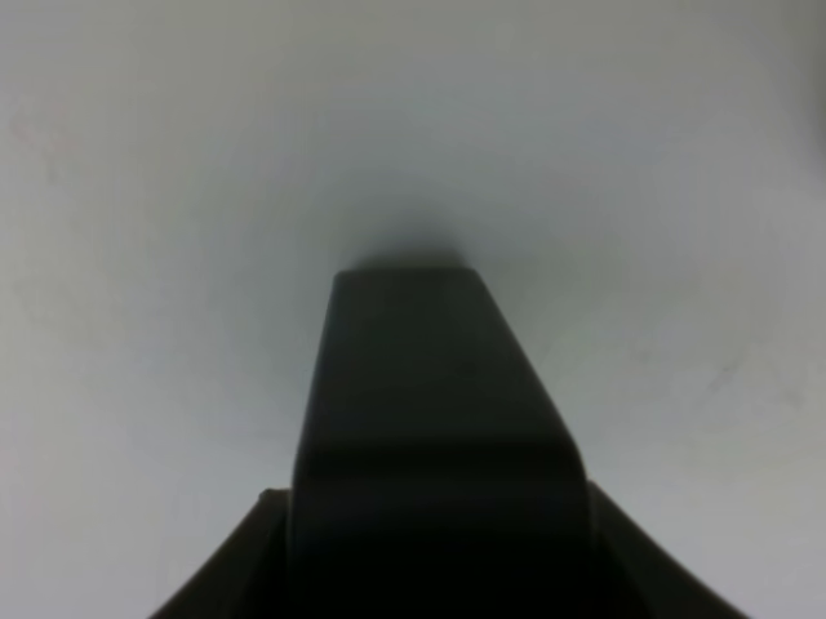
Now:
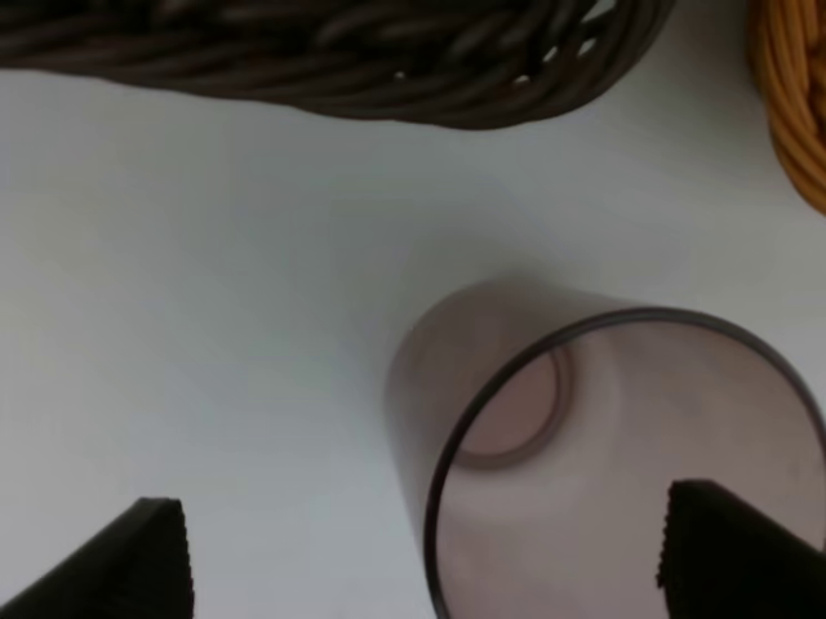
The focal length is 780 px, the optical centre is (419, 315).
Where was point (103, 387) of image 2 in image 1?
[498, 82]
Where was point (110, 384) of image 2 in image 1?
[505, 79]
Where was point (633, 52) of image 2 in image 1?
out of view
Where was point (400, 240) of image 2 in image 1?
out of view
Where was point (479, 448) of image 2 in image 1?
out of view
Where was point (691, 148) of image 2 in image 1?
out of view
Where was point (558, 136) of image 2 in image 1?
out of view
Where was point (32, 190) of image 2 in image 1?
out of view
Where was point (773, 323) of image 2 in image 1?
out of view
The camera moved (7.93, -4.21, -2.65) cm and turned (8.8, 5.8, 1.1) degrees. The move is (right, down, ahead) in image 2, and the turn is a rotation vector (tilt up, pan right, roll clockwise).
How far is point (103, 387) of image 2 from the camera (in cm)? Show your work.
Same point in image 1: (498, 82)
Lens distortion: small
Corrected for the turn = (498, 82) rotated by (-8.8, -5.8, -1.1) degrees = (414, 208)
Shift in x = 414 - 103 = 311 px
Pixels from centre = 414 - 419 = -5 px
Depth = (focal length * move right - pixels from centre * move ahead) / shift = (780 * 7.93 - (-5) * (-2.65)) / 311 = (6185.4 - 13.25) / 311 = 6172.15 / 311 = 19.8 cm
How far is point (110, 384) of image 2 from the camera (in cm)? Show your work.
Same point in image 1: (505, 79)
Lens distortion: small
Corrected for the turn = (505, 79) rotated by (-8.8, -5.8, -1.1) degrees = (421, 205)
Shift in x = 421 - 110 = 311 px
Pixels from centre = 421 - 419 = 2 px
Depth = (focal length * move right - pixels from centre * move ahead) / shift = (780 * 7.93 - 2 * (-2.65)) / 311 = (6185.4 - (-5.3)) / 311 = 6190.7 / 311 = 19.9 cm
